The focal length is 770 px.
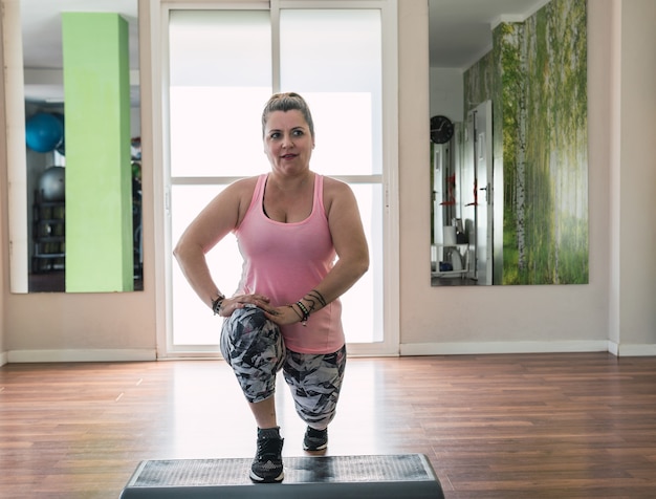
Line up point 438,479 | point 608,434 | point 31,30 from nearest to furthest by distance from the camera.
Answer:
1. point 438,479
2. point 608,434
3. point 31,30

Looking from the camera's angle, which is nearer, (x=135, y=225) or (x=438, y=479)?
(x=438, y=479)

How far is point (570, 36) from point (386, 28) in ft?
3.49

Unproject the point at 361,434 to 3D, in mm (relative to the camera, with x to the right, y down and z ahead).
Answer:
(124, 692, 2893)

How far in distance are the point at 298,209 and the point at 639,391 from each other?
204 centimetres

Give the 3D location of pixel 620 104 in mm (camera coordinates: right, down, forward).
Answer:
(1652, -818, 4359)

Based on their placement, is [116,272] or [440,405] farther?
[116,272]

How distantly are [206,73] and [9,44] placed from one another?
1121 millimetres

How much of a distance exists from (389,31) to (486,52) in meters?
0.57

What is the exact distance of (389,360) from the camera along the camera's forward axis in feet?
14.4

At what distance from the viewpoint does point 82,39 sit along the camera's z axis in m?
4.35

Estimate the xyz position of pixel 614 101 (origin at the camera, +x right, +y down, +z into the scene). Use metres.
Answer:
(1.65, -0.85, 4.44)

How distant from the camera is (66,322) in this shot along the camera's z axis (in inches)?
175

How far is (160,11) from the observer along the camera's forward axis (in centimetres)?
441

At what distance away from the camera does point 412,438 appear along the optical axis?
2.83 meters

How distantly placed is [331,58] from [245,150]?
732mm

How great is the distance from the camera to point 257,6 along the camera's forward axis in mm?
4445

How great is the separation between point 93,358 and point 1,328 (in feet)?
1.79

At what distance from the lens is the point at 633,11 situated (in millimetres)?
4340

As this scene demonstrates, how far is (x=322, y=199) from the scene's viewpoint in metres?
2.41

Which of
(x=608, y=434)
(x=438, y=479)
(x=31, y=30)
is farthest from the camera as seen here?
(x=31, y=30)

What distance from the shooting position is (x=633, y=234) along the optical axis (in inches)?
173
